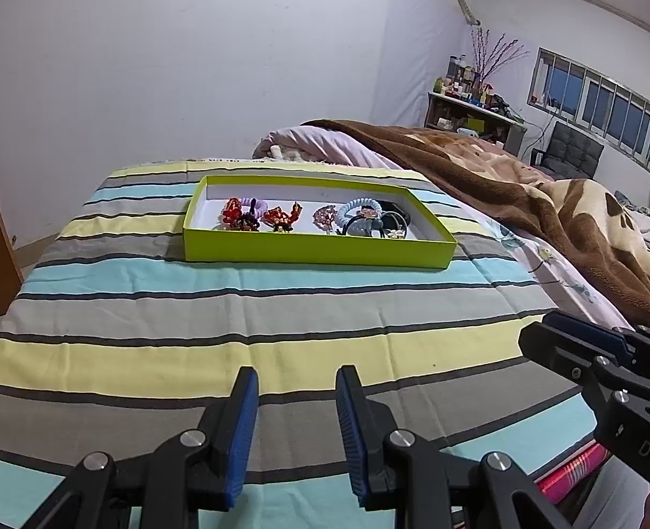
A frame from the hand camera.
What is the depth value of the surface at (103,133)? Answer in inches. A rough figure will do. 40 inches
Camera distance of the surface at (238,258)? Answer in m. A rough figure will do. 0.30 metres
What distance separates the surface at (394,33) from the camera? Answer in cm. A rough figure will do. 172 centimetres
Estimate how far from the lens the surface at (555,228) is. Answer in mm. 639 millimetres
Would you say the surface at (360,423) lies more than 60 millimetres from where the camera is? yes
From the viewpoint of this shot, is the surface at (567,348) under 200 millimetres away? yes
